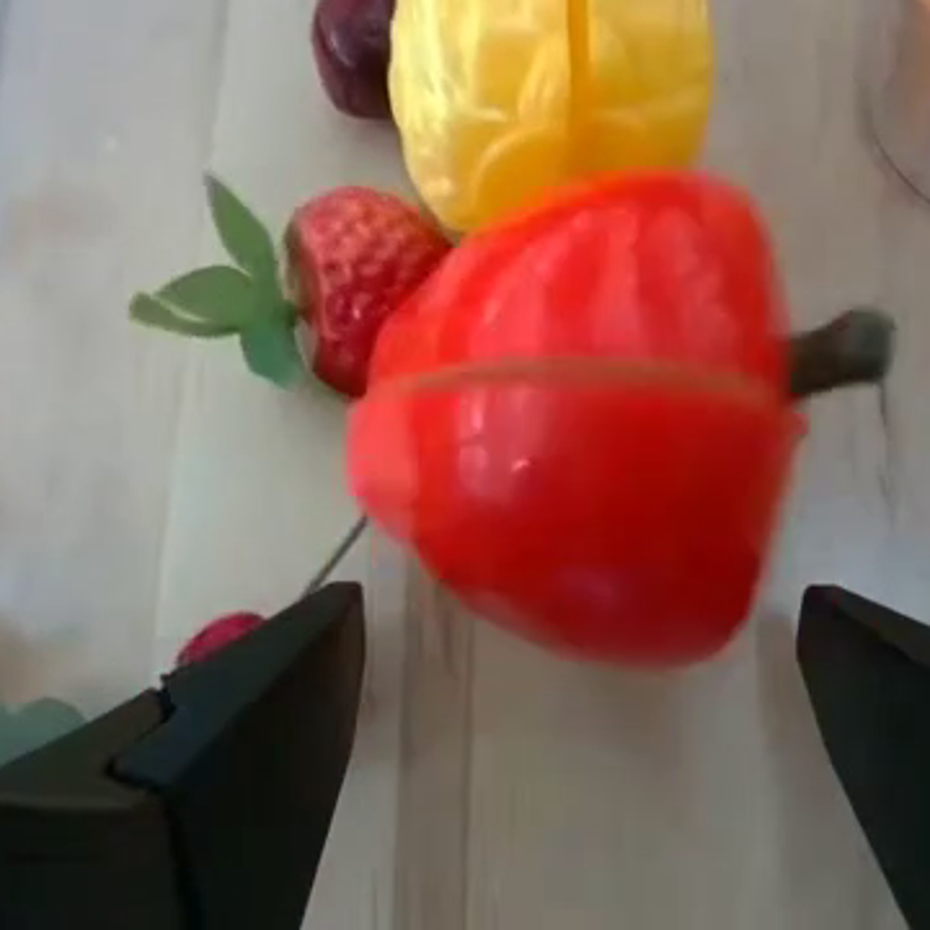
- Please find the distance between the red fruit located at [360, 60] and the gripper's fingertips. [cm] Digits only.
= 10.2
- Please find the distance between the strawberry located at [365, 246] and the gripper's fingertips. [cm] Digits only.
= 6.4
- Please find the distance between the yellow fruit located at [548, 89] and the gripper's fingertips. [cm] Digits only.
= 7.0
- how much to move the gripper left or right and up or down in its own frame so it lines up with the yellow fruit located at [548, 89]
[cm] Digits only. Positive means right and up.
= -0.5, 6.5
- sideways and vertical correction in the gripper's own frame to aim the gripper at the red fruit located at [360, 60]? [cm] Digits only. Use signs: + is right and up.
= -3.6, 7.3
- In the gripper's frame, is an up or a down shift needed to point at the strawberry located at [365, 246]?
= up
